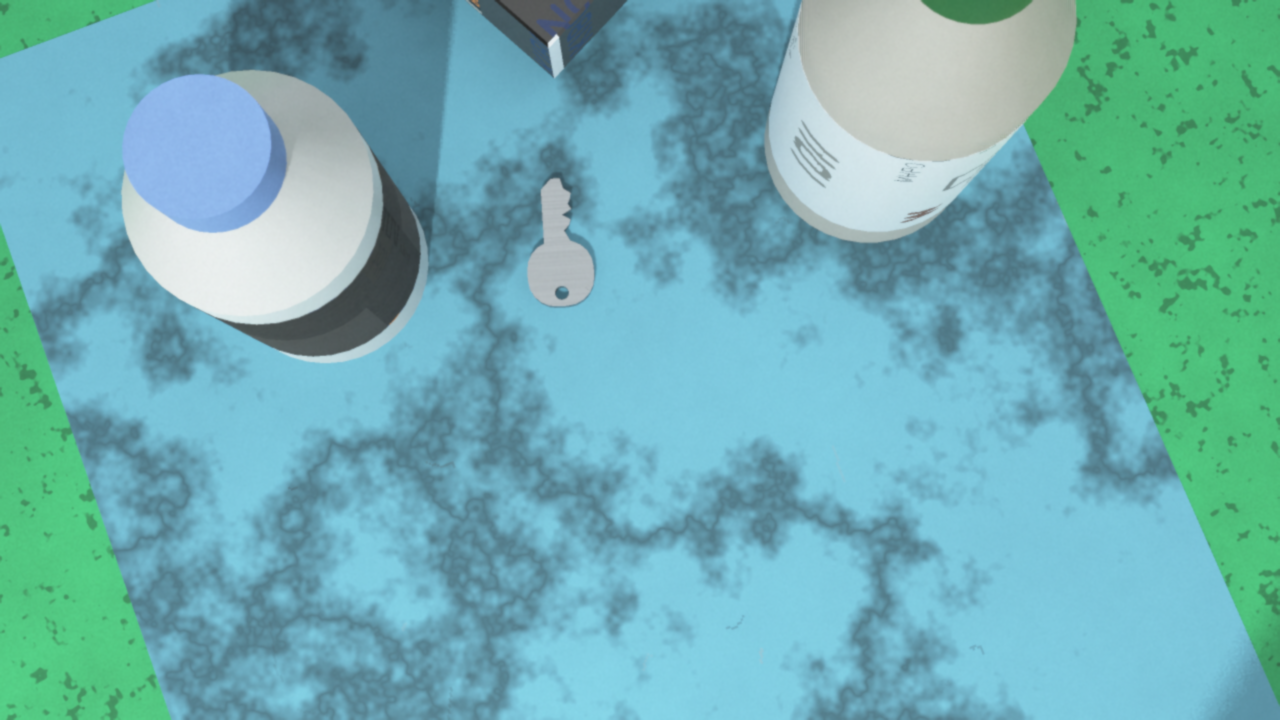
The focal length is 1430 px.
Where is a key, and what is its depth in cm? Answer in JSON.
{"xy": [559, 255], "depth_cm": 40.8}
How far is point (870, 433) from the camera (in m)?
0.405
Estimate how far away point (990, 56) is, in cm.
29.1
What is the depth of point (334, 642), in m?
0.398
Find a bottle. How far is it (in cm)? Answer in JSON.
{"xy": [271, 214], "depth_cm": 30.4}
